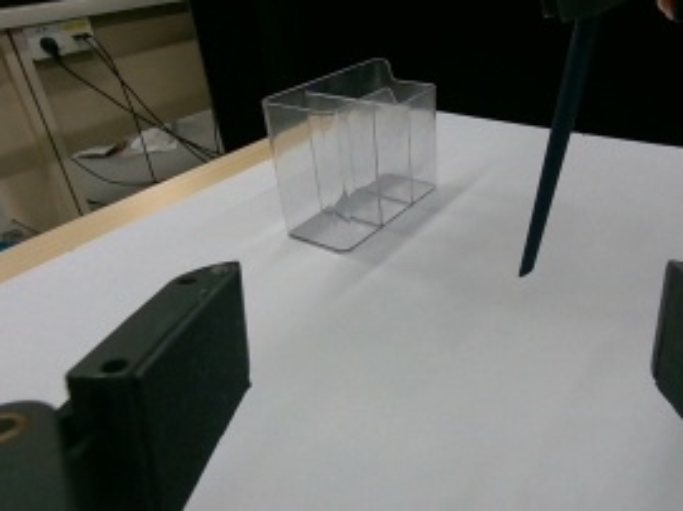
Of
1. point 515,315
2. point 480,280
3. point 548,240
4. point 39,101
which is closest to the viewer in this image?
point 515,315

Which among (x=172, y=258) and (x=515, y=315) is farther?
(x=172, y=258)

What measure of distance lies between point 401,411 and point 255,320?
0.369 ft

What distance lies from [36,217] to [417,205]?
5.878ft

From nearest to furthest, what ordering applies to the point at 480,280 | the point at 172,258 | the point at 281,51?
the point at 480,280 < the point at 172,258 < the point at 281,51

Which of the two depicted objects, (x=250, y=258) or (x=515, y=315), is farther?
(x=250, y=258)

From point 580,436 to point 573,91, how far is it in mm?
146

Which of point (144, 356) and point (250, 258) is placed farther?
point (250, 258)

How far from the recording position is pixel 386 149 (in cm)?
38.0

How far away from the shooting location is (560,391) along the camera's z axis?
25.1cm

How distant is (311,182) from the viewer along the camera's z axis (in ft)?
1.221

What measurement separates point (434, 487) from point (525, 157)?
361 mm

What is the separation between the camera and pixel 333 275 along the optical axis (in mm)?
361

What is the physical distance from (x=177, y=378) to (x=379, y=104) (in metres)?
0.304

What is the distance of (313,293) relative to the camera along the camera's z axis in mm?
346

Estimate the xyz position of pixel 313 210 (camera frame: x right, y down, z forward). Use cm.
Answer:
(-1.8, -3.1, 38.2)

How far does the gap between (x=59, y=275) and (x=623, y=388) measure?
364 mm

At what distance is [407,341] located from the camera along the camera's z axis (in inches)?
11.68

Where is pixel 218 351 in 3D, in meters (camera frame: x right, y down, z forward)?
(-0.019, 0.015, 0.089)

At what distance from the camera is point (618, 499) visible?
201 millimetres

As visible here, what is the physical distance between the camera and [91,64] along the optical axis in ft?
5.219

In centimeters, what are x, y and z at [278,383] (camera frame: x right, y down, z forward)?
(-3.1, 6.4, 28.0)

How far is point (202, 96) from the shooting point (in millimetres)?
1849
